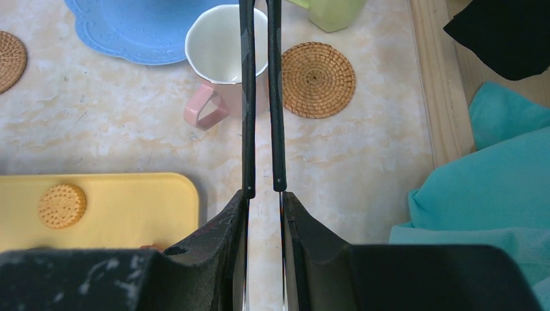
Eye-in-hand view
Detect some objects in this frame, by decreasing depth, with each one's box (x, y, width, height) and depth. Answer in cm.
blue plate: [65, 0, 173, 65]; 37.5 cm
woven round coaster: [281, 42, 75, 77]; 35.9 cm
yellow tray: [0, 173, 199, 78]; 31.5 cm
pink mug: [184, 5, 85, 125]; 27.7 cm
black cloth: [444, 0, 106, 80]; 23.8 cm
teal cloth: [390, 82, 160, 229]; 23.2 cm

